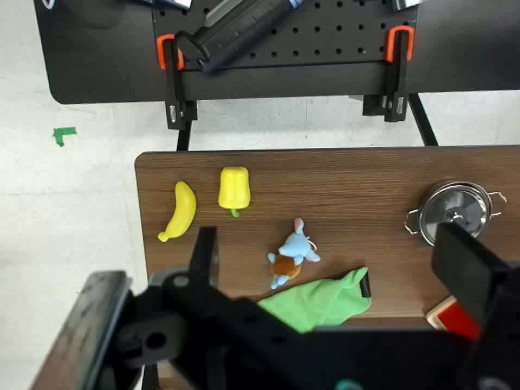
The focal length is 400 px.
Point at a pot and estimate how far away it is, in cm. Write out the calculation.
Pixel: (456, 202)
Edge pixels: (405, 220), (506, 199)
Apparent size = sqrt((506 - 405)^2 + (220 - 199)^2) = 103 px
Physical size ≈ 15.3 cm
Distance = focal length * physical size / apparent size = 400 * 15.3 / 103 = 59.4 cm
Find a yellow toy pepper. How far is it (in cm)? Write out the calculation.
Pixel: (235, 190)
Edge pixels: (219, 192), (249, 192)
Apparent size = 249 - 219 = 30 px
Physical size ≈ 4.3 cm
Distance = focal length * physical size / apparent size = 400 * 4.3 / 30 = 57.3 cm
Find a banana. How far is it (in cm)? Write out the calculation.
Pixel: (184, 212)
Edge pixels: (171, 237), (189, 187)
Apparent size = sqrt((189 - 171)^2 + (237 - 187)^2) = 53 px
Physical size ≈ 8.4 cm
Distance = focal length * physical size / apparent size = 400 * 8.4 / 53 = 63.4 cm
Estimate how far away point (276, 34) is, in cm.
49.0
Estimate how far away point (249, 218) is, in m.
0.614
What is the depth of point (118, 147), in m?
1.324
